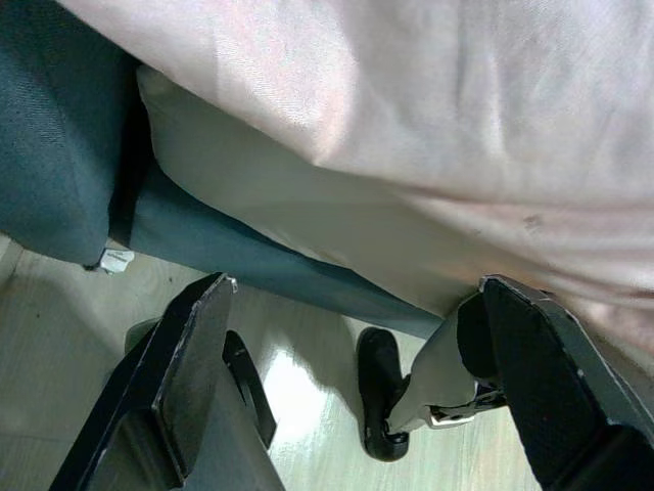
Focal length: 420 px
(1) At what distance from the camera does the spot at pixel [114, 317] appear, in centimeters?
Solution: 56.2 cm
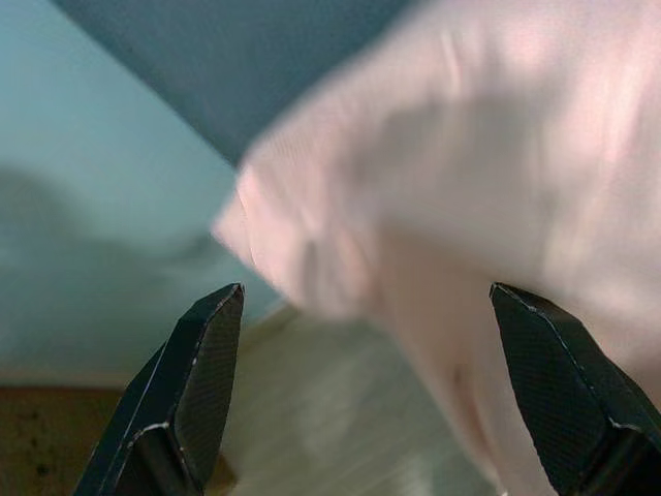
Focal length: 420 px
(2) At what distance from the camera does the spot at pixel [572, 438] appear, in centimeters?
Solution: 7.3 cm
